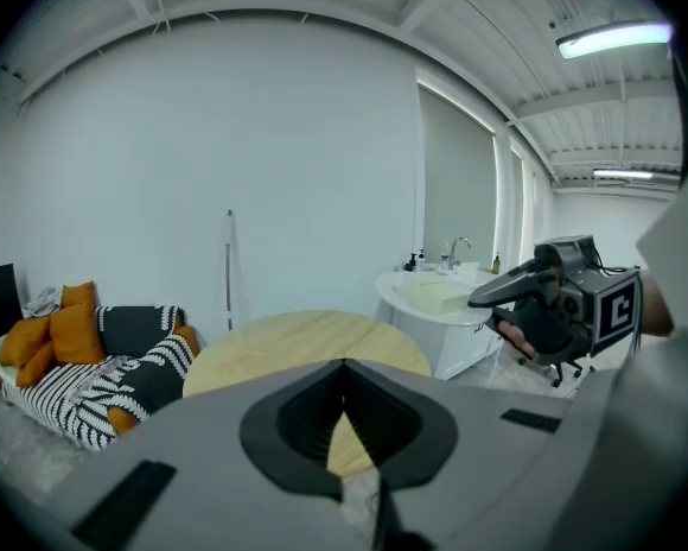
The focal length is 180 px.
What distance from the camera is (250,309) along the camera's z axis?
91.4 cm

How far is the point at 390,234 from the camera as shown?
1.107 metres

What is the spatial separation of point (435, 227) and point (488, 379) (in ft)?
4.206

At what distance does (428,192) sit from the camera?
125.0 centimetres

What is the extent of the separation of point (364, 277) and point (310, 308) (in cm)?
38.1

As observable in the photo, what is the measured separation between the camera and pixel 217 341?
17.47 inches

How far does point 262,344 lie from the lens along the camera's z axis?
453 mm

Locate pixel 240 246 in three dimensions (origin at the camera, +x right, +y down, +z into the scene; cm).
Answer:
(-53.2, -14.9, 83.7)

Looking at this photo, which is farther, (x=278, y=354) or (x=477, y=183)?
(x=477, y=183)

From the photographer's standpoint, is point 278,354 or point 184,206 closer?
point 278,354

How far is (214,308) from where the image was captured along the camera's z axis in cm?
84.5

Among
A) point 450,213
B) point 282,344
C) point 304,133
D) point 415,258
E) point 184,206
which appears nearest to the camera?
point 282,344

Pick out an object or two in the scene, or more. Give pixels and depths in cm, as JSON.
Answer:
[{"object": "table", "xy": [297, 334], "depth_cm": 52.0}]

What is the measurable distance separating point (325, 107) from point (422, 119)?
88.0 centimetres

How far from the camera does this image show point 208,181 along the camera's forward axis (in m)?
0.713

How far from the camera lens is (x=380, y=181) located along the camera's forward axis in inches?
39.84

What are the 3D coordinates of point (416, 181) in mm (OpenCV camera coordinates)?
(500, -647, 1093)

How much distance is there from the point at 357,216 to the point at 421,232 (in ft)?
1.642
